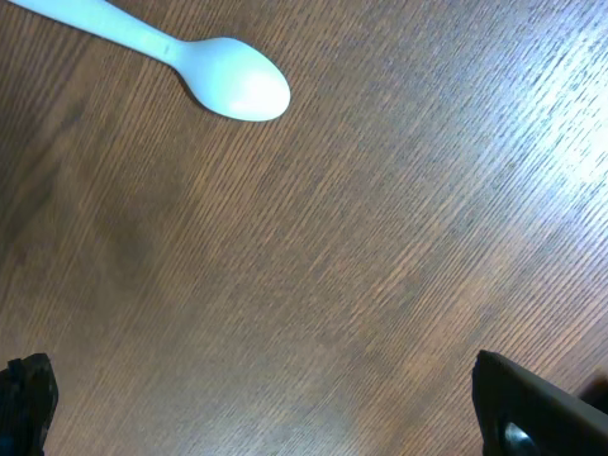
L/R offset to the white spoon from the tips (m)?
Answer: 0.009 metres left
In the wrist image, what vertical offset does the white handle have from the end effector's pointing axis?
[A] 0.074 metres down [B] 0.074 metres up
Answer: B
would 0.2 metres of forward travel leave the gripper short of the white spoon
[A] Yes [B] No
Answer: B
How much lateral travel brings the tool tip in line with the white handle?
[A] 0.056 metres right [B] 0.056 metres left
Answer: B
